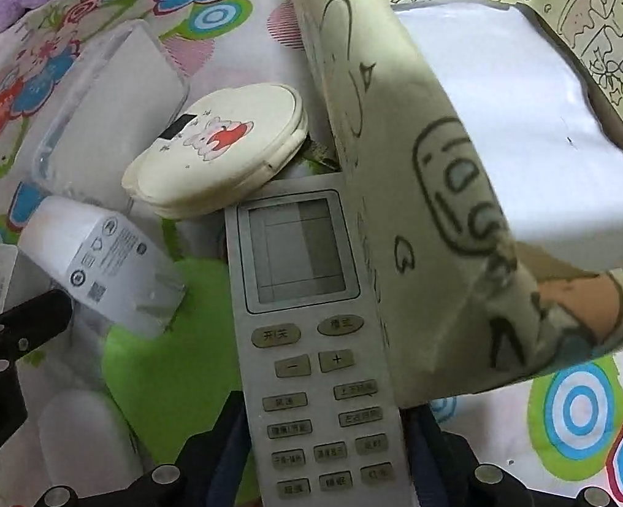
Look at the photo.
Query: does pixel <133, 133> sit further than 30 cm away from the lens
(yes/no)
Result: No.
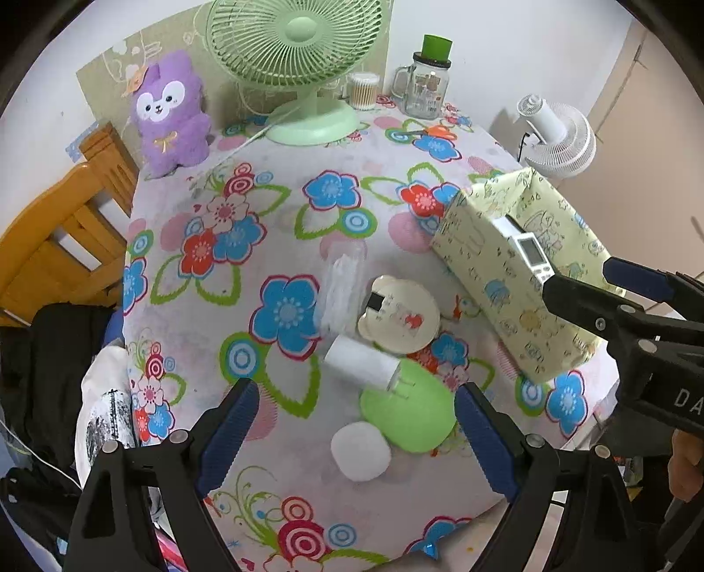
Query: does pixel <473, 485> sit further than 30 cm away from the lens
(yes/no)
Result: No.
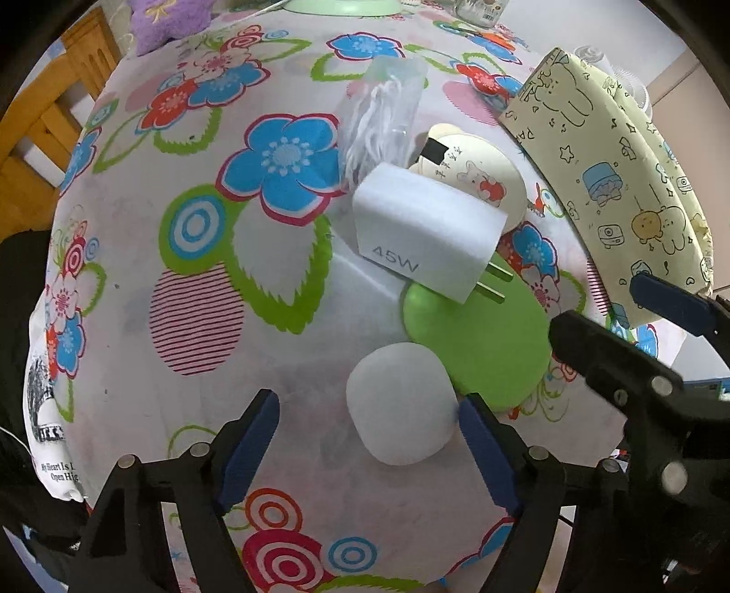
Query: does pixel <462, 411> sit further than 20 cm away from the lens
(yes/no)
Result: No.
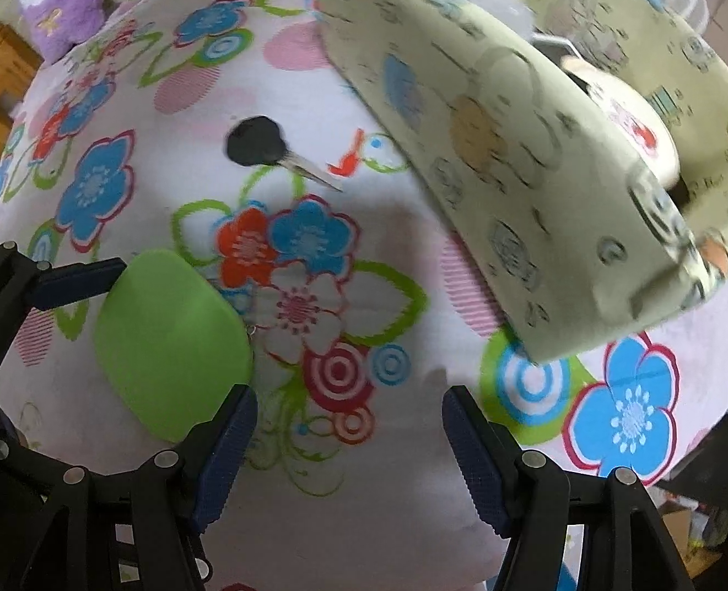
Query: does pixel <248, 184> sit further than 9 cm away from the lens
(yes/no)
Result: Yes.
